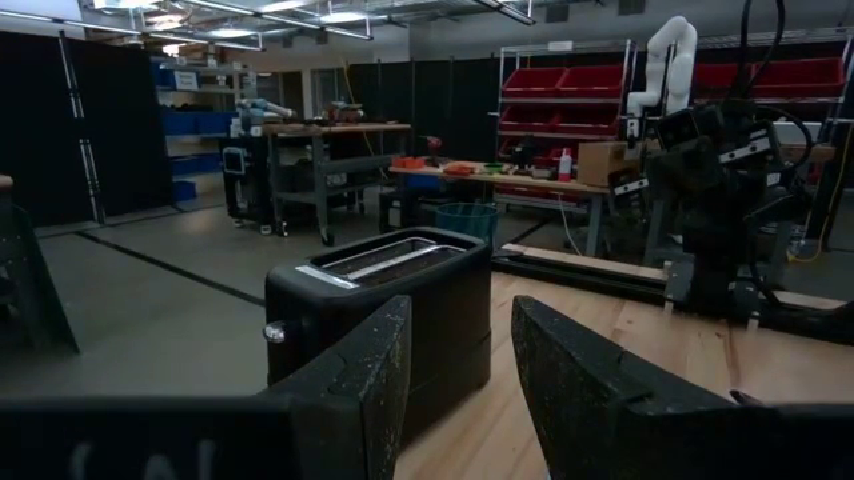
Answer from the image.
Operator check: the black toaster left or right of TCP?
The answer is left.
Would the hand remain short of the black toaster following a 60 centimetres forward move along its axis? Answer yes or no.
no
